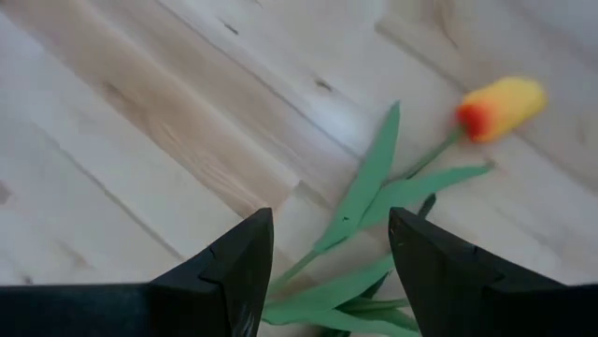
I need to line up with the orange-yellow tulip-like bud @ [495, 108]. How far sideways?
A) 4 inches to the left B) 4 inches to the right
B)
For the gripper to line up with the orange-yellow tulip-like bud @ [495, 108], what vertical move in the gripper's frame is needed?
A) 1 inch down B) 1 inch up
B)
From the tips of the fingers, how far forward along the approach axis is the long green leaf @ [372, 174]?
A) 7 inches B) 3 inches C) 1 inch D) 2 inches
B)
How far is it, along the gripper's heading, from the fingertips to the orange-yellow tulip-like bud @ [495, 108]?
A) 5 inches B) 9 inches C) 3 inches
C)
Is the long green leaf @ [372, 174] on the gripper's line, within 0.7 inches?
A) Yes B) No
B)
